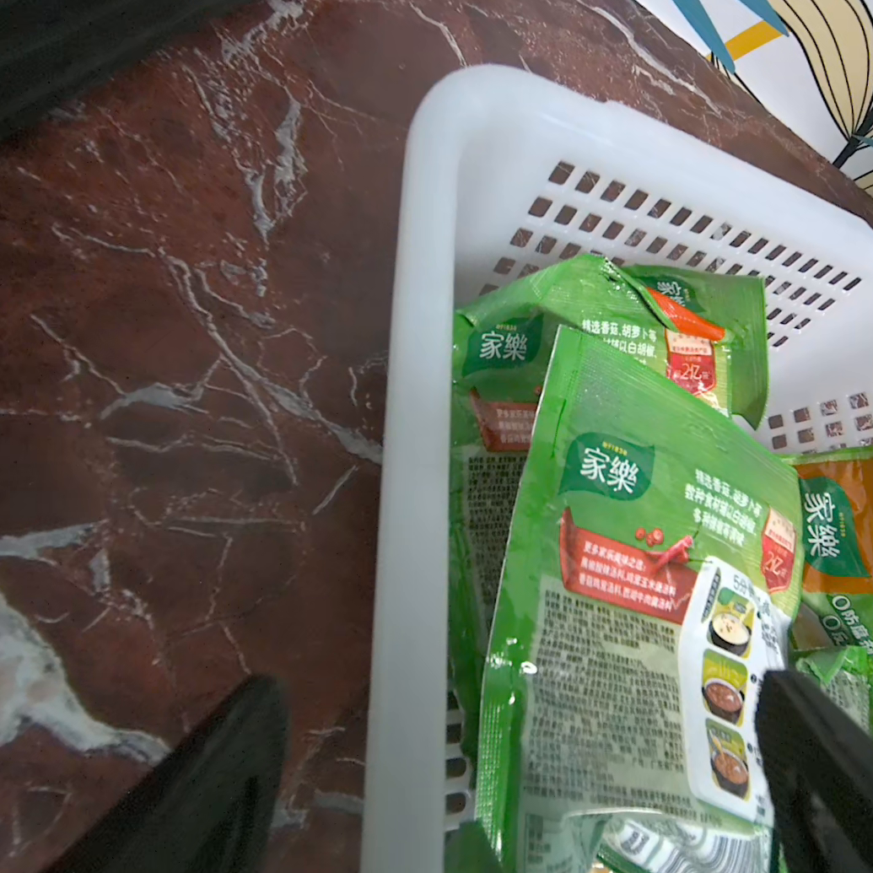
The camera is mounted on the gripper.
[request] Measuring sideways from the green packet @ (x=654, y=553), which edge of the frame, right or left, could a ruler reach in the shortest distance?
A) left
B) right
[reply] B) right
[request] Imagine arms parked at each side of the frame. Which arm, right or left, would need to stretch more to reach the green packet @ (x=654, y=553)?
A) right
B) left
[reply] B) left
